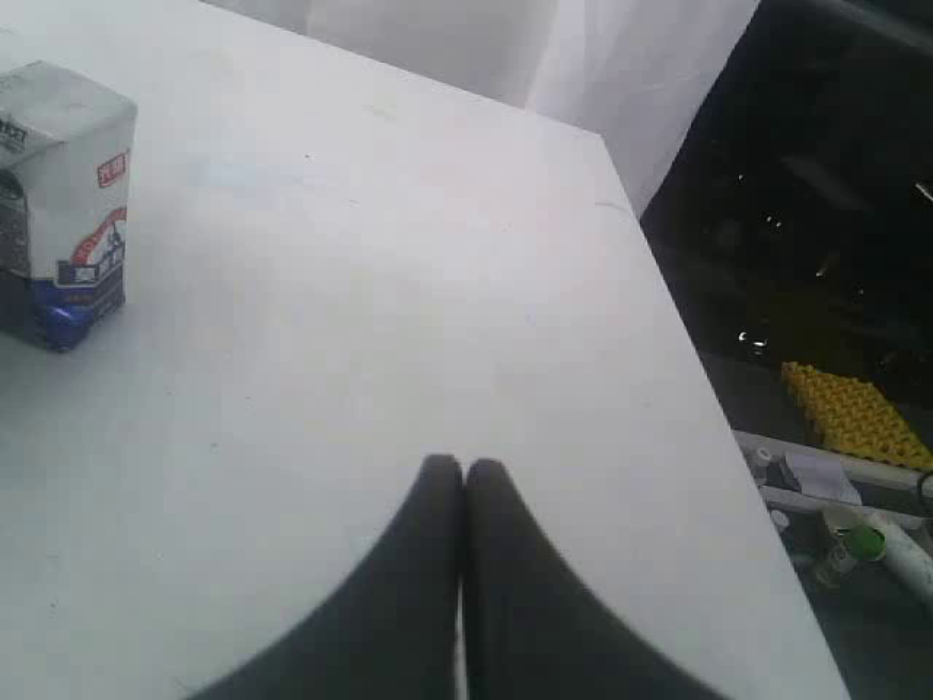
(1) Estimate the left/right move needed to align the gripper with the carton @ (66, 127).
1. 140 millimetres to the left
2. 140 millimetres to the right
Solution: 1.
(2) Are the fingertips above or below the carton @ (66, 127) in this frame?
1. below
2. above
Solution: 1.
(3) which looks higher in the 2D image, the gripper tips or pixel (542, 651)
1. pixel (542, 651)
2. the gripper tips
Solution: 2.
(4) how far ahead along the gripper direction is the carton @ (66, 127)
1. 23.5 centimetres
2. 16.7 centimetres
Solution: 2.
